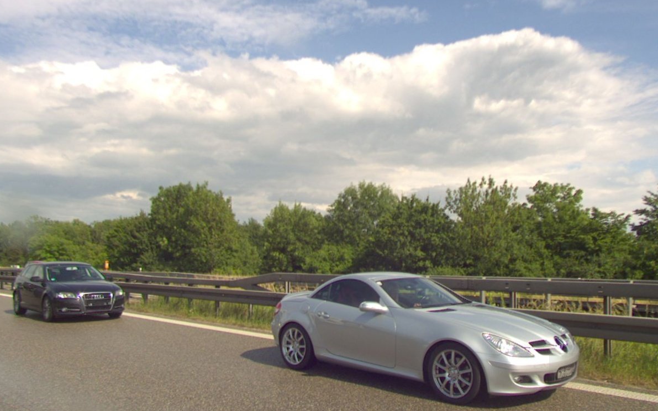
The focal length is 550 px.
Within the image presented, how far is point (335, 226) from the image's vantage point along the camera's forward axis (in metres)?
52.6

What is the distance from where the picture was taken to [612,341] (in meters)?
7.26

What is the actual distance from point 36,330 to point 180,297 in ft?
12.2

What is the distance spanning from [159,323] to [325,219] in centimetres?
4007

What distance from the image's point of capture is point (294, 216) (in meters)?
52.0

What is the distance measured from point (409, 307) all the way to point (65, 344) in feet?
22.1

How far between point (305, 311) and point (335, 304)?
64 centimetres

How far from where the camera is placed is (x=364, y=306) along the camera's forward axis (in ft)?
21.3

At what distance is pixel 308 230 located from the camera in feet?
171

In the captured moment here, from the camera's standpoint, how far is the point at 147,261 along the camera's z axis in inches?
2678

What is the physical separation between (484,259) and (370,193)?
14.7 metres

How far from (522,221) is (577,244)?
466 centimetres

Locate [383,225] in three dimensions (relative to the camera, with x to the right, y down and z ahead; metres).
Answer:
(4.13, 1.51, 42.08)

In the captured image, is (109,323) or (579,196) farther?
(579,196)

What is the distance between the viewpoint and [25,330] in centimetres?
1160

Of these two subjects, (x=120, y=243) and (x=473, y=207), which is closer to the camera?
(x=473, y=207)

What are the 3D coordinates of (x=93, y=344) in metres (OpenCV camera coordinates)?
(-4.10, 2.36, 9.41)

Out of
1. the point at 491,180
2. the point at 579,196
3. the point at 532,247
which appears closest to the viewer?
the point at 532,247

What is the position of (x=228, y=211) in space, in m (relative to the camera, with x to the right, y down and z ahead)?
(-11.83, 0.71, 64.83)

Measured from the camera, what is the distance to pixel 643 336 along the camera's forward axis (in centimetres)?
665

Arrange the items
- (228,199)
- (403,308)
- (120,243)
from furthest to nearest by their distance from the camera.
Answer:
(120,243), (228,199), (403,308)

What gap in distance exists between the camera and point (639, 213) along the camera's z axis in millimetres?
41185

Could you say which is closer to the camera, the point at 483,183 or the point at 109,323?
the point at 109,323
